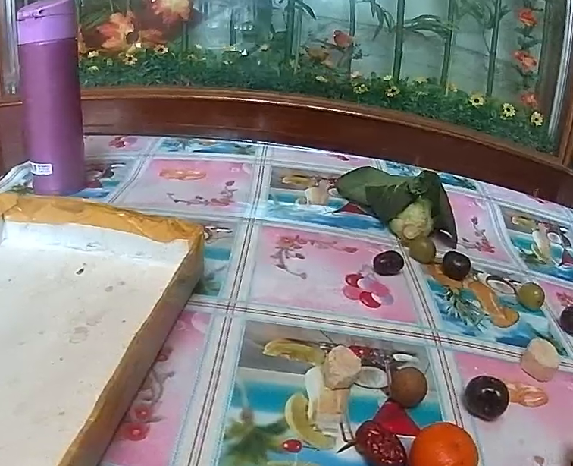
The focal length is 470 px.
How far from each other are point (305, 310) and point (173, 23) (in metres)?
1.182

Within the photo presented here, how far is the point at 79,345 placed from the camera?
9.90 inches

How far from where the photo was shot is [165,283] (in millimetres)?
319

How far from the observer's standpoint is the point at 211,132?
1.321 meters

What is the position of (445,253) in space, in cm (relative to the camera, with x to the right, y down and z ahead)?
(14.5, 1.1, 41.1)

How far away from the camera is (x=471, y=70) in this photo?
1.331 m

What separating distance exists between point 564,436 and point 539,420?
2.2 centimetres

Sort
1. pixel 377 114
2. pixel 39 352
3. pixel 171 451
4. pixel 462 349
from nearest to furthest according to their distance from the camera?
pixel 171 451, pixel 39 352, pixel 462 349, pixel 377 114

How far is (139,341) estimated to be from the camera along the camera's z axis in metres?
0.211

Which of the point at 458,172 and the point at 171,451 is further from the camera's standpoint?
the point at 458,172

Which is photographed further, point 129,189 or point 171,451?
point 129,189

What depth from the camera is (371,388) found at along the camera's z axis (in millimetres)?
259

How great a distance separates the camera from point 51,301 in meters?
0.286

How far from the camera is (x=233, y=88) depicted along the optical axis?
4.298ft

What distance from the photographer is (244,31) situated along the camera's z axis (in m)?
1.291

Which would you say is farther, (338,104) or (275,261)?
(338,104)

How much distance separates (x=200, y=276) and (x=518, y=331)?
260 millimetres

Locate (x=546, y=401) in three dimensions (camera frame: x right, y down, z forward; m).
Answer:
(0.186, 0.099, 0.273)

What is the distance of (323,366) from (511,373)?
5.64 inches

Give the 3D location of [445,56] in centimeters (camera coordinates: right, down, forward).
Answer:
(50.0, -56.4, 131.9)

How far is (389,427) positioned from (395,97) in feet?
4.056

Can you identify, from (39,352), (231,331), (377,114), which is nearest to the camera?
(39,352)

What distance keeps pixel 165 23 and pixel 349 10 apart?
51.8cm
